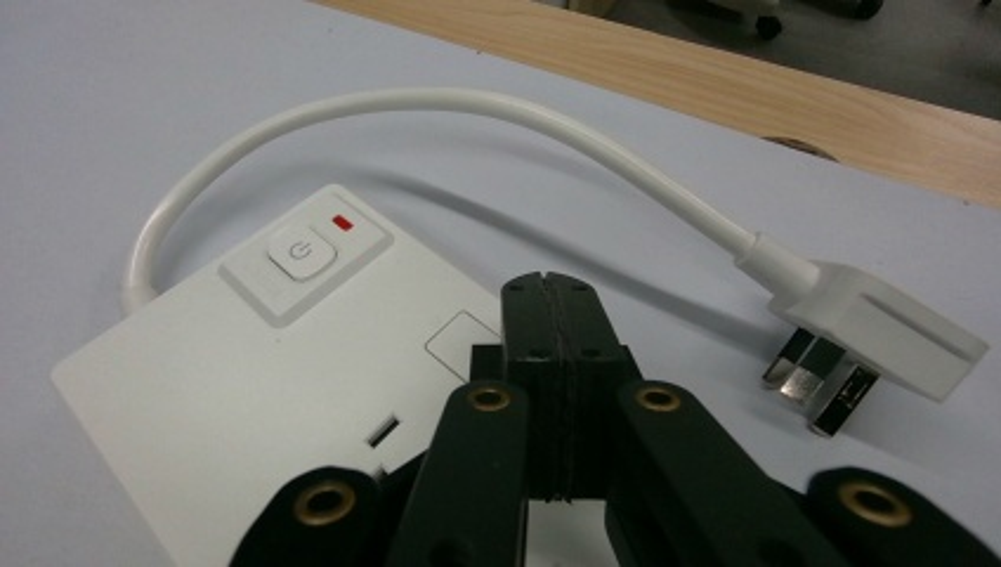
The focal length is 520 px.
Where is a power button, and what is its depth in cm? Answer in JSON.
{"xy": [305, 251], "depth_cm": 13.4}
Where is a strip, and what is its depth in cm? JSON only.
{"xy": [237, 400], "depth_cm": 11.2}
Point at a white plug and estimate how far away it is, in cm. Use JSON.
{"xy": [867, 343], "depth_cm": 11.3}
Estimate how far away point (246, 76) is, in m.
0.229
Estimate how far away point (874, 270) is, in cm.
16.4
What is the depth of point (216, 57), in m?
0.239
